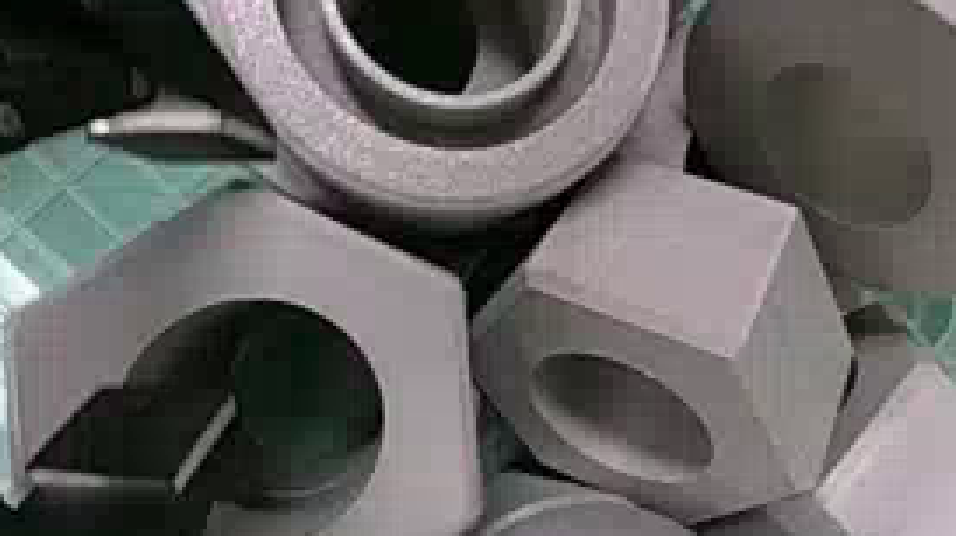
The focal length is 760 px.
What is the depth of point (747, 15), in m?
0.172
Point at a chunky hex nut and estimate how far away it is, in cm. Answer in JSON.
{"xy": [663, 352], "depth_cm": 16.4}
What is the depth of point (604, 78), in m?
0.166
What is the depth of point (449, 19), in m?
0.217
